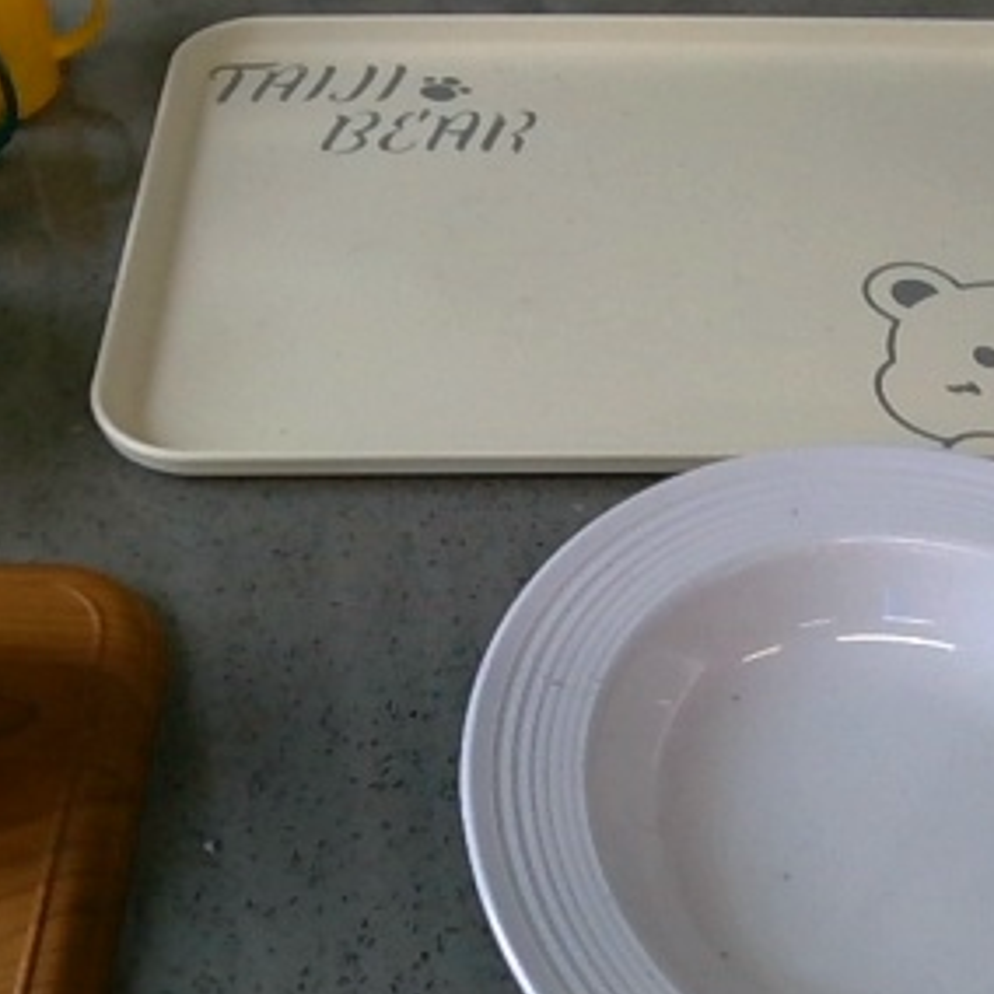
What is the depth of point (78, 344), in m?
0.465
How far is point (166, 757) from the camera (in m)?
0.360
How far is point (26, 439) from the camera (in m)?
0.440
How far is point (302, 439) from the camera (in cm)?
42.9
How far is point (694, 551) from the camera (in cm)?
36.0
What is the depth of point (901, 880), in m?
0.342
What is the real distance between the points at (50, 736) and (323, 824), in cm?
7.2
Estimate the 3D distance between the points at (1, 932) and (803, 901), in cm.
18.8
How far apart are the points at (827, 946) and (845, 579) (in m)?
0.103
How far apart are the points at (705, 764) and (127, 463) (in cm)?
20.5
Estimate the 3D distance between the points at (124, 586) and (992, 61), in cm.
46.4
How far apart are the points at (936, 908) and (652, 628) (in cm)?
9.9
